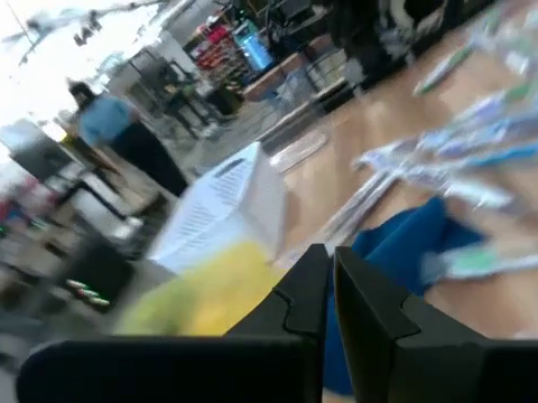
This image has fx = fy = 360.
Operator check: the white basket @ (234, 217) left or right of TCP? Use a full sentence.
Aligning the TCP with the white basket @ (234, 217) requires a shift to the left.
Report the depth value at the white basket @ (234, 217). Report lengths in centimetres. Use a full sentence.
The photo places the white basket @ (234, 217) at a depth of 41.3 cm.
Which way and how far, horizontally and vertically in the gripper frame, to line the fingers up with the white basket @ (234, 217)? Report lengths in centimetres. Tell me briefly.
Go 8.6 cm left and 9.9 cm down.
